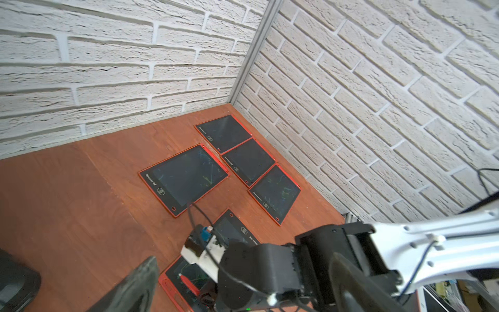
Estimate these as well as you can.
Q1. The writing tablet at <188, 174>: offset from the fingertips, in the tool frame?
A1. Left by 6.4 inches, then down by 6.6 inches, then forward by 14.3 inches

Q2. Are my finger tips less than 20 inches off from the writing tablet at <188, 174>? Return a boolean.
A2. True

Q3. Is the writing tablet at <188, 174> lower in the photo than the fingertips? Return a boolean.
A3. False

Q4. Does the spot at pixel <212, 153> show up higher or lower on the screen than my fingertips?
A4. Higher

